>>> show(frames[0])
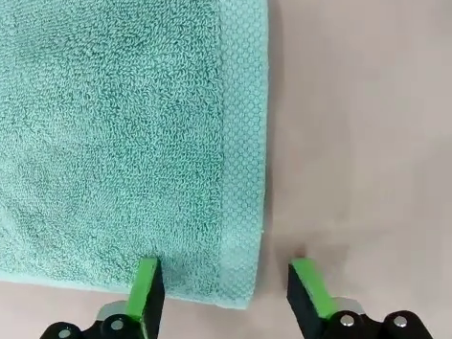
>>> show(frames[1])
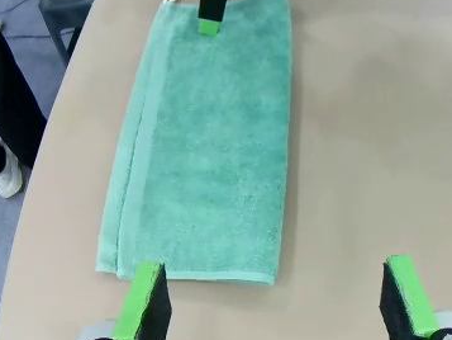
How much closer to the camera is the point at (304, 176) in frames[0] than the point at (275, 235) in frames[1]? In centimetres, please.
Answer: 27.1 cm.
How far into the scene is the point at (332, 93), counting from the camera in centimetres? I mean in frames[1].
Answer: 47.3 cm.
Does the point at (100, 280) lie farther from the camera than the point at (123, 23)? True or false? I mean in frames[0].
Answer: True.
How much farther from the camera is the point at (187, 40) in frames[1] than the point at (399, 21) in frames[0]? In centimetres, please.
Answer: 42.4 cm.
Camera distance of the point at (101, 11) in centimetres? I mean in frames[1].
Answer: 59.7 cm.
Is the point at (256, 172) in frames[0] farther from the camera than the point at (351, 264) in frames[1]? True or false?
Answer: False.
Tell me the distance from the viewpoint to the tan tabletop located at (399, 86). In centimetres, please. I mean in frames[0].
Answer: 12.0 cm.
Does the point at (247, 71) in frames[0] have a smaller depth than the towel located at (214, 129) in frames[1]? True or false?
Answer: True.
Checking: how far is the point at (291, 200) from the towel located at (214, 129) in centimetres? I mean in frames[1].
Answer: 11.2 cm.
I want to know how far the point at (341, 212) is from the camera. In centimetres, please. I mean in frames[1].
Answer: 41.7 cm.
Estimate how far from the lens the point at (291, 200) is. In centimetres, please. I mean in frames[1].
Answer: 43.1 cm.
